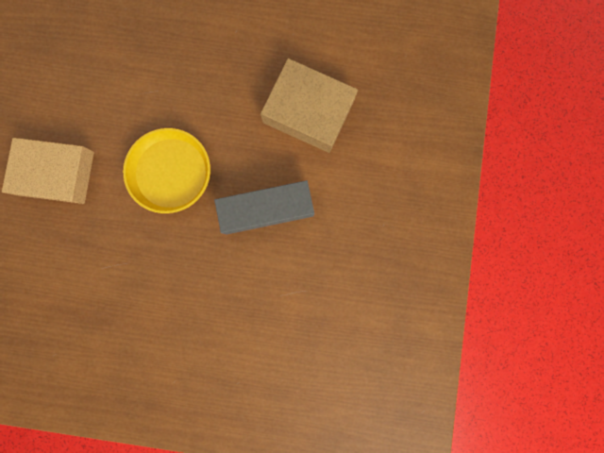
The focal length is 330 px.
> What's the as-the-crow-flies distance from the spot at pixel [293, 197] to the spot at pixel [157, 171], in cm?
18.0 centimeters
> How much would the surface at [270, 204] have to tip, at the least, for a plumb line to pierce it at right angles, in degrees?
0 degrees
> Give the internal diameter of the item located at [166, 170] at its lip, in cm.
10.1 centimeters
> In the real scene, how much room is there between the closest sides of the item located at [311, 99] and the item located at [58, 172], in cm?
22.0 centimeters
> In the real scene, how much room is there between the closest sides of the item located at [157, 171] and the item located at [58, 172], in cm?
5.0 centimeters
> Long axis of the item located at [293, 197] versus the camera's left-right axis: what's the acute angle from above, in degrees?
12 degrees
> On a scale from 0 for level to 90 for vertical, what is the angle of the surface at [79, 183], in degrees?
89 degrees
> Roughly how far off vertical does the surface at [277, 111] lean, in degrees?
90 degrees
